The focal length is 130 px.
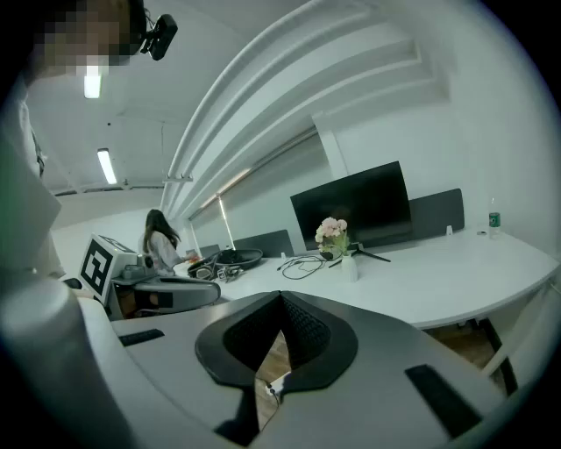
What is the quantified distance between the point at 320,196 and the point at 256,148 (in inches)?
33.99

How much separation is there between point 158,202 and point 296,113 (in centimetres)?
370.9

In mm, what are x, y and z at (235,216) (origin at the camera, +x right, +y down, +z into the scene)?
(-649, -109, 1829)

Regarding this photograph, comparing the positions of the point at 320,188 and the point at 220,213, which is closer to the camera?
the point at 320,188

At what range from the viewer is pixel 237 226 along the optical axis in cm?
183.5

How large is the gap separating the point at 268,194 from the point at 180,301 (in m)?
1.376

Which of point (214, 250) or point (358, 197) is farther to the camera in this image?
point (214, 250)

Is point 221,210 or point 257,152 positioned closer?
point 257,152

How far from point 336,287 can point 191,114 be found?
2.505 meters

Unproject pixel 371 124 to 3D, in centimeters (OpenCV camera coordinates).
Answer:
(58.8, -65.1, 64.2)

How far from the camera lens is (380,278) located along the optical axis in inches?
17.69

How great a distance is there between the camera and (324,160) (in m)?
1.033

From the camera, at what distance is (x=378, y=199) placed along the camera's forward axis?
0.561 m

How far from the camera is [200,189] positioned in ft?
6.402

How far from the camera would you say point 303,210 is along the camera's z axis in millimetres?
780

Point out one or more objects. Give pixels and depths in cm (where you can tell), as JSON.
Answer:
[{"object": "person", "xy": [162, 242]}, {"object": "flowers", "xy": [332, 234], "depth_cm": 53.1}]

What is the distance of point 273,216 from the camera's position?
1.444m

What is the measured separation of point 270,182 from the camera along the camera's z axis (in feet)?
4.559
